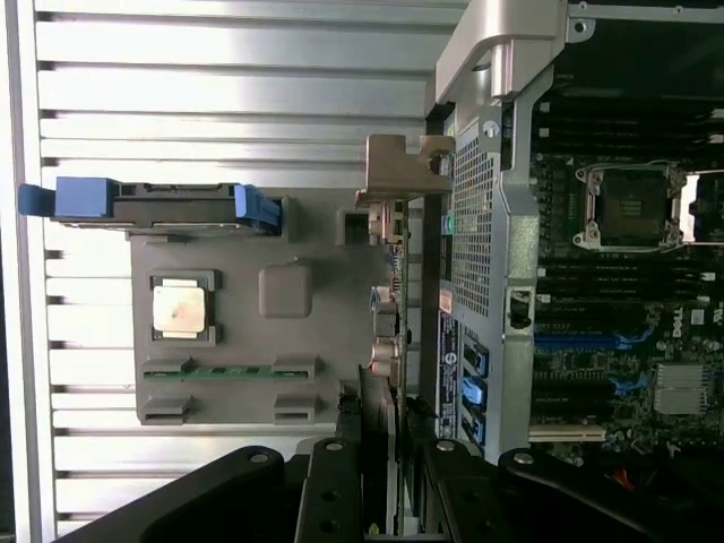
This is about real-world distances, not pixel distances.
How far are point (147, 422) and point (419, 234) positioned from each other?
10.99 inches

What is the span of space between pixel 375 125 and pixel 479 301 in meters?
0.19

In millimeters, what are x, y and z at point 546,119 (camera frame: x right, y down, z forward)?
(154, -130, 366)

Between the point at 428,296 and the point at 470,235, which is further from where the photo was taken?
the point at 428,296

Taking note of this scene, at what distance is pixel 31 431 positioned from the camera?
1.311ft

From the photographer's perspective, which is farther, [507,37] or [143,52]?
[143,52]

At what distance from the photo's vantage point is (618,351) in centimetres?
39.0

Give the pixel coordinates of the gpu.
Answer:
(393, 307)

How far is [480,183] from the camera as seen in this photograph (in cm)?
27.5

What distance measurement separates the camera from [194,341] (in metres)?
0.38

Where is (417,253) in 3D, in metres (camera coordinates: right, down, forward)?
(0.050, -0.020, 0.394)

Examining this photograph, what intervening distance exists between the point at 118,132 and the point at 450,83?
28.4 cm

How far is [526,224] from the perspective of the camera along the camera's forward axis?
22.8cm

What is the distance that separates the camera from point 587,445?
1.283 ft

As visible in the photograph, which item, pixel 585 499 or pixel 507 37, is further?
pixel 507 37

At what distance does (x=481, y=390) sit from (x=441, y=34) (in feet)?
0.99

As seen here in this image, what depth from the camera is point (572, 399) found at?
0.39 meters

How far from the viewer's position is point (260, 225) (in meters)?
0.30
